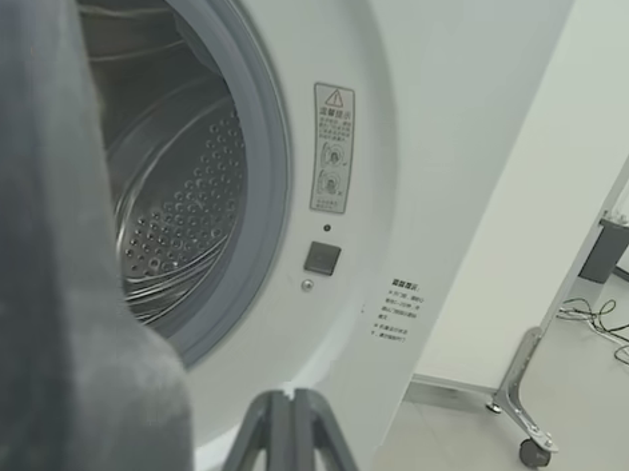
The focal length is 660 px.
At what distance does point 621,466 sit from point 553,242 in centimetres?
50.3

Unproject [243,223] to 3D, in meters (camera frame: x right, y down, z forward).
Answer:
(-0.045, -0.006, 0.411)

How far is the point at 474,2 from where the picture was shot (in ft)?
1.257

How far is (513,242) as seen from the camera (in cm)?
120.5

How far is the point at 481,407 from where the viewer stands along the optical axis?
4.558 feet

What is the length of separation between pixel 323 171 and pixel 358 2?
0.098m

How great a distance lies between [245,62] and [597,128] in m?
0.947

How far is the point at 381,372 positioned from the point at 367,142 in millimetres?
159

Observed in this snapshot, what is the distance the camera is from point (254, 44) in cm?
37.6

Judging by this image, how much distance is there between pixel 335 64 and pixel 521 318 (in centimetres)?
99.7

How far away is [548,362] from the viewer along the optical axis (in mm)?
1798

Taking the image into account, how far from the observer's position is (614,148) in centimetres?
119.0

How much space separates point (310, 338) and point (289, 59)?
0.597 feet

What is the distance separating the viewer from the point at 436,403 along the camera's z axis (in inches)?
52.63

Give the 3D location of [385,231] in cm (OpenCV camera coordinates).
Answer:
(4.4, -0.1, 42.0)

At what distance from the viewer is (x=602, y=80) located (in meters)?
1.132

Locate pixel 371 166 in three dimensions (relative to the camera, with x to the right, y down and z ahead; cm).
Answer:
(3.4, -4.1, 41.4)

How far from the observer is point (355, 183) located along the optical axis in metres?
0.419
